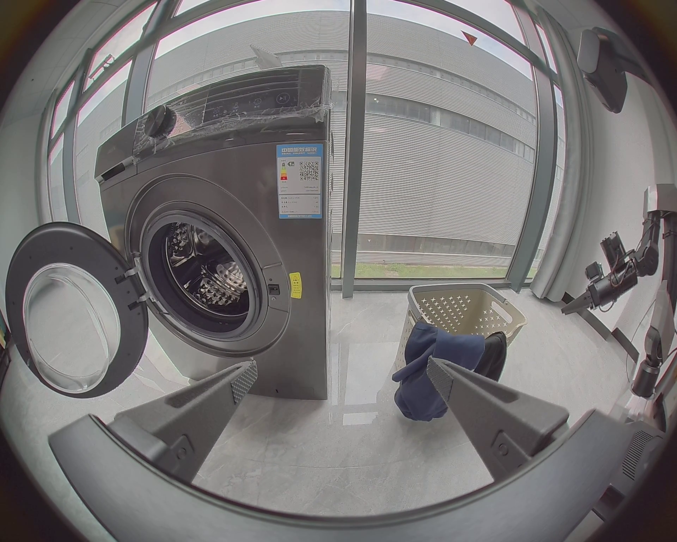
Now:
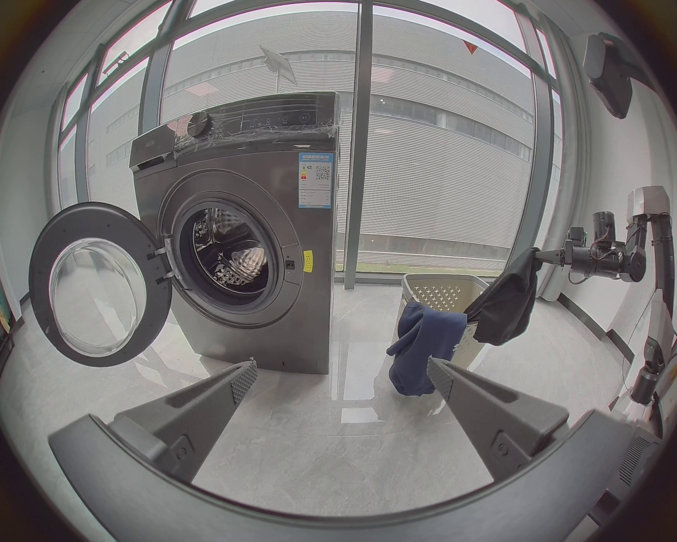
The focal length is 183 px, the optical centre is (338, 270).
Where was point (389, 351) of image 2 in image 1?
[395, 378]
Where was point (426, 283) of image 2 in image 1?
[433, 295]
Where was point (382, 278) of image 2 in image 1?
[382, 284]
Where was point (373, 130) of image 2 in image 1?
[368, 129]
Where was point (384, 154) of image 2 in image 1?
[379, 153]
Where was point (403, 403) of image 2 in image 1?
[410, 428]
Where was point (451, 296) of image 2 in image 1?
[460, 306]
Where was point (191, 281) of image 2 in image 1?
[167, 305]
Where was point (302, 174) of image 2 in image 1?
[282, 174]
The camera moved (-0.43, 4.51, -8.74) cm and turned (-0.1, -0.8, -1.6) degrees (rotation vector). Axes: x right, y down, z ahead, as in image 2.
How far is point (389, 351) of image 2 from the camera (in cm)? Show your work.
Same point in image 1: (395, 378)
Lens distortion: too large to triangulate
Depth ≈ 54.2 cm
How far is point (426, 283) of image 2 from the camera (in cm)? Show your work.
Same point in image 1: (433, 295)
Lens distortion: too large to triangulate
Depth ≈ 69.4 cm
